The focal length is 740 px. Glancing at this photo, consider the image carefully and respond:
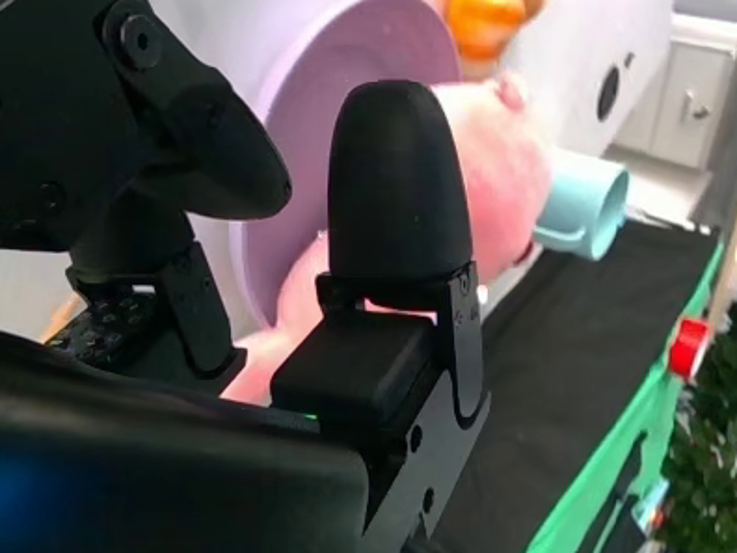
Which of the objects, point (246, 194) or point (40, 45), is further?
point (246, 194)

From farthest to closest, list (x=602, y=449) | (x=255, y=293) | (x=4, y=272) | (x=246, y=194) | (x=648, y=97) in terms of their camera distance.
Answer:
(x=648, y=97)
(x=602, y=449)
(x=255, y=293)
(x=4, y=272)
(x=246, y=194)

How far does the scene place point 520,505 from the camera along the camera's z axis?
0.906m

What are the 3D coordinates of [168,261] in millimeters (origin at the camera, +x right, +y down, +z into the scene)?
(-35, -3, 129)

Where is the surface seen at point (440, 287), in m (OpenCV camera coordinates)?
(0.013, 0.002, 0.137)

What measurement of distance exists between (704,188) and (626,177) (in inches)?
60.13

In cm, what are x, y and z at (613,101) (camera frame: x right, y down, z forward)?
(26.4, -18.9, 79.1)

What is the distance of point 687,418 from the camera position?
3725mm

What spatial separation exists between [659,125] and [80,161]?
203.3 cm

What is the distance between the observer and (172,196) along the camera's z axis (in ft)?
0.390

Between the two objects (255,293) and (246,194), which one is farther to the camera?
(255,293)

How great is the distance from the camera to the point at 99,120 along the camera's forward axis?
0.088 m

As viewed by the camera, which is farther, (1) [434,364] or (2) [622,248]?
(2) [622,248]

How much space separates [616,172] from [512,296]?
53.6cm

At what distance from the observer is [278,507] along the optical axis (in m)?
0.080

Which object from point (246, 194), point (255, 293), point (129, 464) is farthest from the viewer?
point (255, 293)

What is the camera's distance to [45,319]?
0.282 meters

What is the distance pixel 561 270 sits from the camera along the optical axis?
1096 mm

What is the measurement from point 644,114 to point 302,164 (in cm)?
176.5

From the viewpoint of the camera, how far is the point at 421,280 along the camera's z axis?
0.138 meters

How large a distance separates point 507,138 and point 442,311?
246mm

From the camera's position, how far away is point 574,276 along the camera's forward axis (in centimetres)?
109.1

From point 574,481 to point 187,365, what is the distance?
88.1cm
